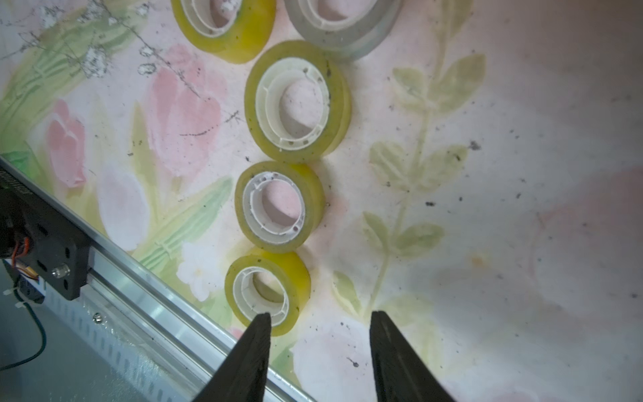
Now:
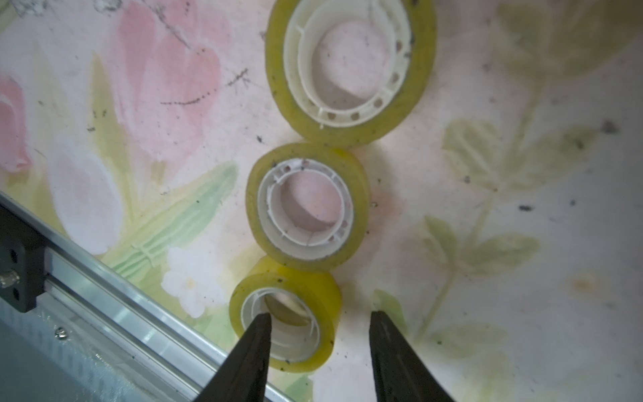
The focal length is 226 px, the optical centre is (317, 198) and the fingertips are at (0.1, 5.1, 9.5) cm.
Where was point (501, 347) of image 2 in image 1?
[429, 315]
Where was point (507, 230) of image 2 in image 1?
[420, 221]
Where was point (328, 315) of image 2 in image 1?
[294, 286]
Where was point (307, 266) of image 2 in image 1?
[277, 248]
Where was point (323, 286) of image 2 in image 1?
[291, 264]
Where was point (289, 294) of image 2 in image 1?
[266, 271]
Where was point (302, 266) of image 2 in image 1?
[274, 248]
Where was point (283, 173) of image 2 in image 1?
[260, 182]
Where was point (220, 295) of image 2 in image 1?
[220, 281]
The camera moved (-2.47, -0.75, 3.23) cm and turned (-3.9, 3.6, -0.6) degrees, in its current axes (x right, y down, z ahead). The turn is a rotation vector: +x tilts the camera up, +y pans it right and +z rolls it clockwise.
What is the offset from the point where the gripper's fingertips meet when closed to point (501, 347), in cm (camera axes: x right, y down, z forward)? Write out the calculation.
In image 1: (429, 315)
Lens distortion: small
Without the rotation = (429, 315) rotated by (3.9, -3.6, 0.6) degrees = (408, 294)
Shift in x = 408 - 501 = -93 px
Pixels from centre = 408 - 317 = 91 px
Depth = (focal length × move right - pixels from centre × move ahead) / shift = (226 × (-2.47) - 91 × 3.23) / (-93) = (-558.22 - 293.93) / (-93) = -852.15 / (-93) = 9.2 cm
Right of the camera ≈ 7.5 cm
Down from the camera ≈ 5.7 cm
From the fingertips = (right, down, depth) - fingertips = (7.5, 5.7, 9.2) - (0.1, 5.1, 9.5) = (7.4, 0.6, -0.3) cm
Between the fingers? no
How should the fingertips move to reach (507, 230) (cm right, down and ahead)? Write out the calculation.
In image 1: (420, 221)
Lens distortion: small
Without the rotation = (420, 221) rotated by (3.9, -3.6, 0.6) degrees = (403, 206)
Shift in x = 403 - 507 = -104 px
Pixels from centre = 403 - 317 = 86 px
Depth = (focal length × move right - pixels from centre × move ahead) / shift = (226 × (-2.47) - 86 × 3.23) / (-104) = (-558.22 - 277.78) / (-104) = -836 / (-104) = 8.0 cm
Right of the camera = (x - centre x) × depth / focal length = (507 - 317) × 8.0 / 226 = 6.7 cm
Down from the camera = (y - centre y) × depth / focal length = (230 - 198) × 8.0 / 226 = 1.1 cm
From the fingertips = (right, down, depth) - fingertips = (6.7, 1.1, 8.0) - (0.1, 5.1, 9.5) = (6.6, -4.0, -1.5) cm
Between the fingers? no
